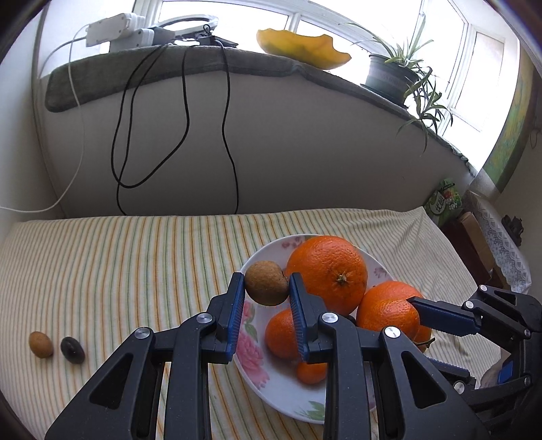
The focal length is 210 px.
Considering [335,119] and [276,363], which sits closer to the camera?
[276,363]

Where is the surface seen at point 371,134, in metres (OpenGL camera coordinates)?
(0.230, 0.199, -0.386)

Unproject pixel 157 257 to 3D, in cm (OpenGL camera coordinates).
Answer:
(-10.7, -3.1, -18.2)

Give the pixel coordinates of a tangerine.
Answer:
(390, 316)

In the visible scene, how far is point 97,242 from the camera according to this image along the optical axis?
0.171m

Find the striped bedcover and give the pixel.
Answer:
(136, 271)

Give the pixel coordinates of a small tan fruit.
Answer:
(41, 344)

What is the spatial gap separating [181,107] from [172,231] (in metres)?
0.185

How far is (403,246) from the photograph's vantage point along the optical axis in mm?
288

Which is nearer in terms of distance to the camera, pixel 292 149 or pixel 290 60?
pixel 290 60

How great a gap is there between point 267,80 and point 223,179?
0.193 m

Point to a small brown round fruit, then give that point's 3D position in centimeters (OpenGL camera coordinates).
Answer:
(267, 283), at (0.0, -3.1, -10.9)

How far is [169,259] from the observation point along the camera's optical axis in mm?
186

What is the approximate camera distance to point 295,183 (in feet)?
1.418

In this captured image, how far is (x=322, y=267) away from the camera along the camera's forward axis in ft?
0.477

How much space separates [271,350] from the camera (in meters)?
0.136

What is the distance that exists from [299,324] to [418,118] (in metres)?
0.434

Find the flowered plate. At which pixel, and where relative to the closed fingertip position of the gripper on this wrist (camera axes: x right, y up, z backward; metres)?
(271, 379), offset (0.003, -0.070, 0.018)

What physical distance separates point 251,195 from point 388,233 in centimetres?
27.1

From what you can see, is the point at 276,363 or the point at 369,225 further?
the point at 369,225

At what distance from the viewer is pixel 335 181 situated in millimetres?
458

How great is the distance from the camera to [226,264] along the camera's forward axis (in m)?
0.199

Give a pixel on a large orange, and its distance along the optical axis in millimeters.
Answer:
(329, 272), 143 millimeters
